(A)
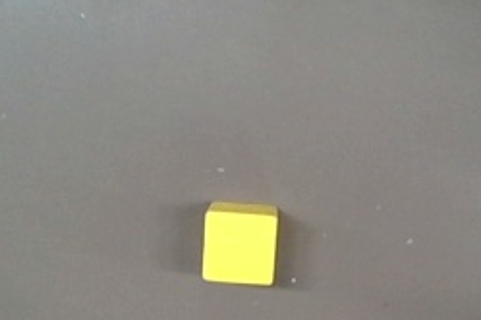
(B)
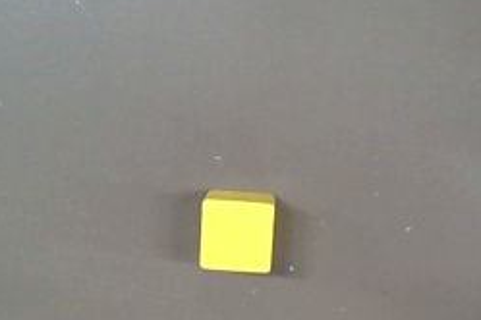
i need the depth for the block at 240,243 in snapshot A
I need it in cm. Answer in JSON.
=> {"result_cm": 52.0}
